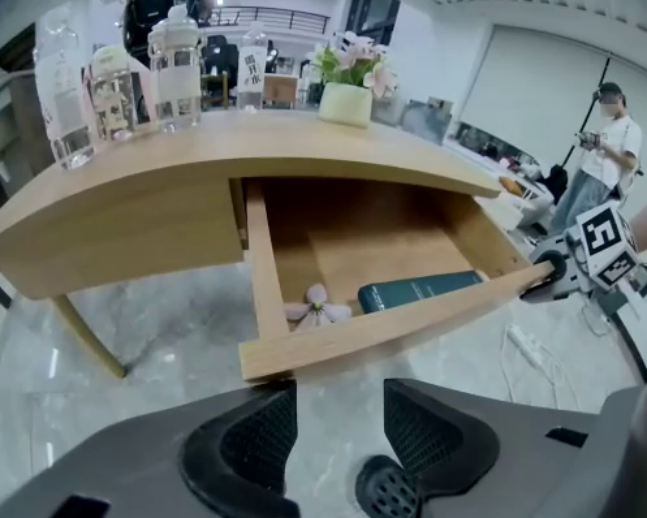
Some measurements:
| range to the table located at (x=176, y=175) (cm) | 12.4 |
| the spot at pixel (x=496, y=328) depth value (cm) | 58.3 |
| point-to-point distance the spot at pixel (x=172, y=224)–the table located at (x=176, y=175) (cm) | 5.1 |
